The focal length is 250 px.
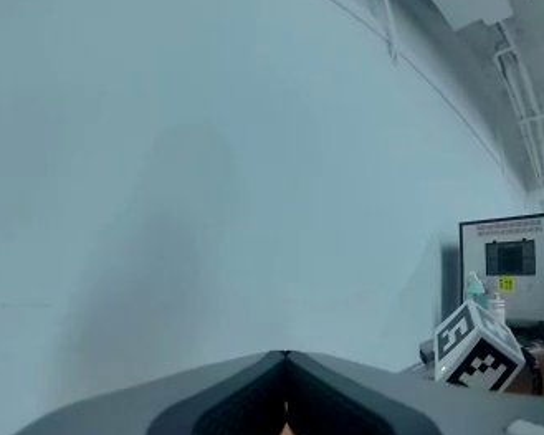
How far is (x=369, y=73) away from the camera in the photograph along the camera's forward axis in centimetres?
90.3

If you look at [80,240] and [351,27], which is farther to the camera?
[351,27]

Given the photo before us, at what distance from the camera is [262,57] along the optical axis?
2.018 ft

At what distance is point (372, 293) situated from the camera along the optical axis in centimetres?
73.3

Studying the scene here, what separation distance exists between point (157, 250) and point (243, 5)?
70.6 centimetres

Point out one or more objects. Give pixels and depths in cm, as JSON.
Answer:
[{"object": "monitor", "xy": [510, 277], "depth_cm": 73.8}]

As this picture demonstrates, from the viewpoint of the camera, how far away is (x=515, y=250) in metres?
0.739

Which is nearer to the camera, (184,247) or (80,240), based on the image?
(80,240)

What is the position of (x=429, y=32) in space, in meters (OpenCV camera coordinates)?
(1.271, -1.548, 1.578)

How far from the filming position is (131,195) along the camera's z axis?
41.3cm

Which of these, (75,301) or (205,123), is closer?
(75,301)

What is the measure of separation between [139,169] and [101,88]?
0.180 m

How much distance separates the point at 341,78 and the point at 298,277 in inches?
26.96

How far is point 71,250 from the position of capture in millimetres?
346

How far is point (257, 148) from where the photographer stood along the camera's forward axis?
0.571 m

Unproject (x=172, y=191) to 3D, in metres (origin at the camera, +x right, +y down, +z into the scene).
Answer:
(-0.187, -0.051, 0.455)

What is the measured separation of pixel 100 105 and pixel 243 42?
401mm

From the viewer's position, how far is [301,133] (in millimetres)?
656
